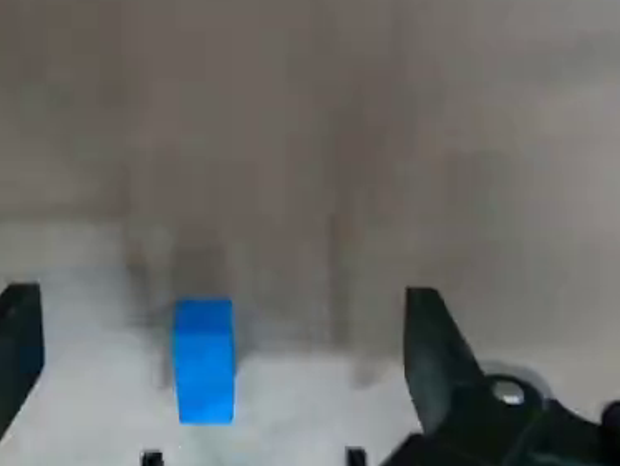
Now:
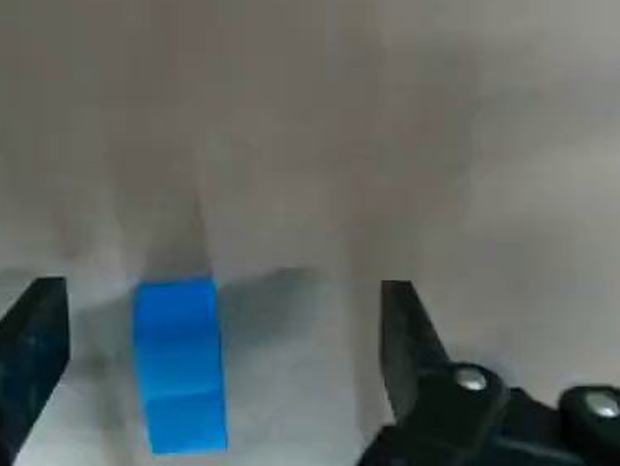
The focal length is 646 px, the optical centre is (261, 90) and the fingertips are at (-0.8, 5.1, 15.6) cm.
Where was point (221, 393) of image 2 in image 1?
[235, 382]
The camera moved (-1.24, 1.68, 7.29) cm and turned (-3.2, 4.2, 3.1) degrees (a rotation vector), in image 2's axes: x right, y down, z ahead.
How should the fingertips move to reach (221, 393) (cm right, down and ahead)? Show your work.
Match in image 1: (235, 382)
Lens distortion: small
With the camera's turn undone = (235, 382) rotated by (3.2, -4.2, -3.1) degrees = (203, 343)
Shift in y = 343 - 393 = -50 px
Pixels from centre = 343 - 90 = 253 px
Depth = (focal length · move down - pixels from centre · move ahead) / shift = (646 · 1.68 - 253 · 7.29) / (-50) = (1085.28 - 1844.37) / (-50) = -759.09 / (-50) = 15.2 cm
Right of the camera = (x - centre x) · depth / focal length = (221 - 261) · 15.2 / 646 = -0.9 cm
Down from the camera = (y - centre y) · depth / focal length = (393 - 90) · 15.2 / 646 = 7.1 cm
Offset = (right, down, depth) - fingertips = (-0.9, 7.1, 15.2) - (-0.8, 5.1, 15.6) = (-0.1, 2.0, -0.4) cm
Between the fingers? no
